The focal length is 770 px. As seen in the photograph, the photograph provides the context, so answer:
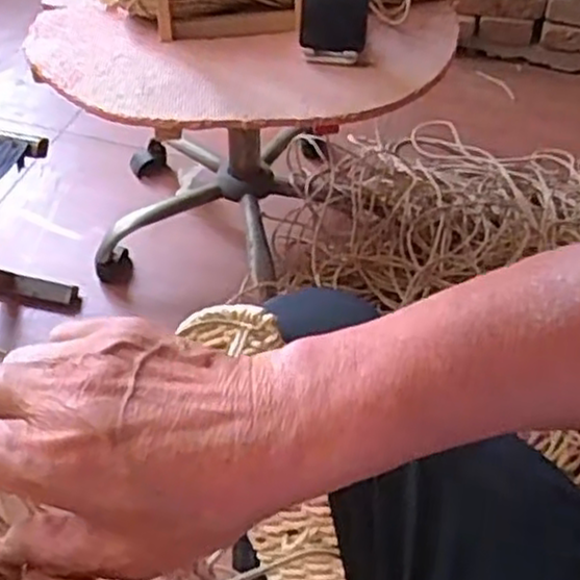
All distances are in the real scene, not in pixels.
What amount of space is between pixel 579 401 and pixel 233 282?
2.890 feet

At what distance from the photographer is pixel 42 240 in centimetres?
122.2

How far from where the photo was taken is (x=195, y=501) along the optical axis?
0.307 meters

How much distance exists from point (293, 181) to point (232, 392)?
87.1cm

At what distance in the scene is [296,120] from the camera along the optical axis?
2.591 feet

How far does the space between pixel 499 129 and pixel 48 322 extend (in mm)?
906

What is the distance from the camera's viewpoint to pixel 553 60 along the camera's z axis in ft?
5.261

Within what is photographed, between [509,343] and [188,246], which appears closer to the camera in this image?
[509,343]

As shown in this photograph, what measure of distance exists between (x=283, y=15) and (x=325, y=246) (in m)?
0.363

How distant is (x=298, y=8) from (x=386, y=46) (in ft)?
0.415

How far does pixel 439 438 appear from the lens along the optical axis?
0.348 metres

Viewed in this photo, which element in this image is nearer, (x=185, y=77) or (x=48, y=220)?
(x=185, y=77)

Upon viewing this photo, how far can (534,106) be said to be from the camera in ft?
5.007

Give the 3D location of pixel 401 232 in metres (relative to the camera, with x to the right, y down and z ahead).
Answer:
(0.167, -0.090, 1.172)

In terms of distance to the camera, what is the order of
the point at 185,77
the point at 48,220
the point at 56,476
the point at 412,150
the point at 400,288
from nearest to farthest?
the point at 56,476
the point at 185,77
the point at 400,288
the point at 48,220
the point at 412,150

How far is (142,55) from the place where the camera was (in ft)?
2.830

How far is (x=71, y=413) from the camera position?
11.84 inches

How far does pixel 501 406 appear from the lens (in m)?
0.358

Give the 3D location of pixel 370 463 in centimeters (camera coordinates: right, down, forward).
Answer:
(3.2, 7.0, 33.4)

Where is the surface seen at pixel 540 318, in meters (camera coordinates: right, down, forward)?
(0.111, 0.011, 0.355)

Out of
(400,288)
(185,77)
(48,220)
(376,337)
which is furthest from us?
(48,220)

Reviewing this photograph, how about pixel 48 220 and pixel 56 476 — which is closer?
pixel 56 476

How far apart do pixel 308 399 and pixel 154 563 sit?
8.8cm
